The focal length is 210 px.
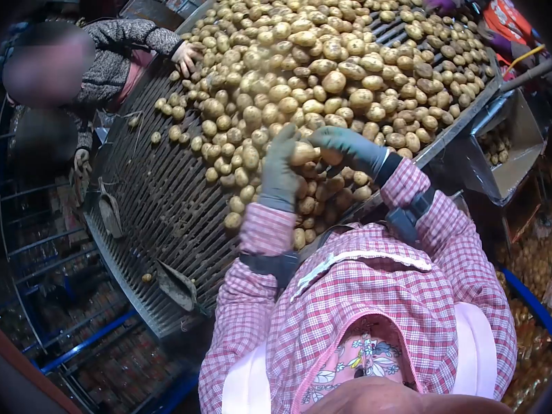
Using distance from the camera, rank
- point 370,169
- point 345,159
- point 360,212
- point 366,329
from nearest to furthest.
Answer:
1. point 366,329
2. point 370,169
3. point 345,159
4. point 360,212

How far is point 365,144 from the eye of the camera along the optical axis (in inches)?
13.77

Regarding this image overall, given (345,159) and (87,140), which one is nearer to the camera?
(345,159)

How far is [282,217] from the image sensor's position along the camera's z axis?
367mm

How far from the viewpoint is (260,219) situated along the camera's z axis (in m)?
0.364

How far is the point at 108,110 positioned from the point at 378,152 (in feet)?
6.176

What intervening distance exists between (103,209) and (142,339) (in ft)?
11.259

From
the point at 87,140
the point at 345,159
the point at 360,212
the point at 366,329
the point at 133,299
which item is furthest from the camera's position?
the point at 133,299

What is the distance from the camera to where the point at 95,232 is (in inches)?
40.69

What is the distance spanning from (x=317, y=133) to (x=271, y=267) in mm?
281

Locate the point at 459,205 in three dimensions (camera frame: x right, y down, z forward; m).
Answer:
(0.673, -0.017, 0.558)

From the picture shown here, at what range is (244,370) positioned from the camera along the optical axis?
0.184 m

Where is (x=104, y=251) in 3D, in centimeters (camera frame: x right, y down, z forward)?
(-111.2, 27.5, 102.4)

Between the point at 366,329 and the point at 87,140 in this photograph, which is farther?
the point at 87,140

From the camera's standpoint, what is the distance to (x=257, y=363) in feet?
0.647

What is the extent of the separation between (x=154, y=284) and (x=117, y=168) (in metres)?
0.632

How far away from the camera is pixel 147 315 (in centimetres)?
100.0

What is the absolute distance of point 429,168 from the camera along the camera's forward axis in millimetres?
1121

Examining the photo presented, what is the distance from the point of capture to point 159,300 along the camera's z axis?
93.9 cm

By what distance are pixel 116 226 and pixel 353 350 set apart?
1198mm

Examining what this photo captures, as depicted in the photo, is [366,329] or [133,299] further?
[133,299]

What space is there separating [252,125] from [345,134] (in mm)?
260

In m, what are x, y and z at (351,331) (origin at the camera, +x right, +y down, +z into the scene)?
(0.077, 0.124, 0.176)
